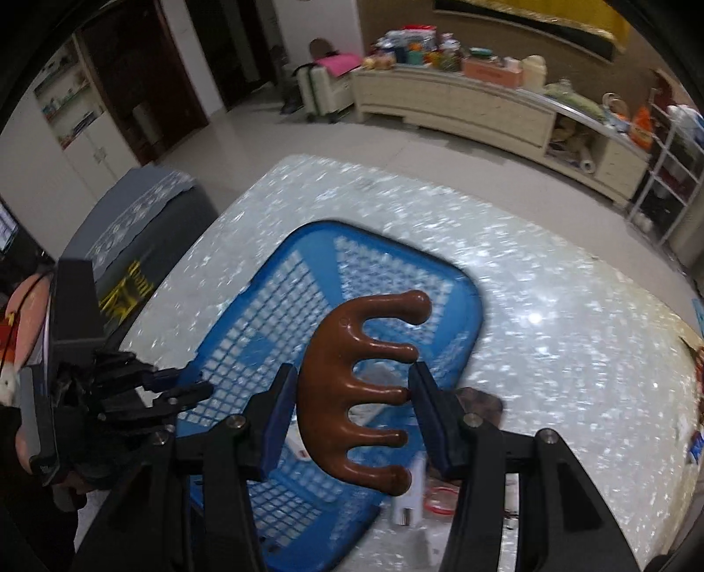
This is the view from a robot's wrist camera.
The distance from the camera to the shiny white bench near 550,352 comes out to 0.280 metres.
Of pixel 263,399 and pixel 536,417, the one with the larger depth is pixel 536,417.
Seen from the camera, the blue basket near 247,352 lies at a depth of 0.235 metres.
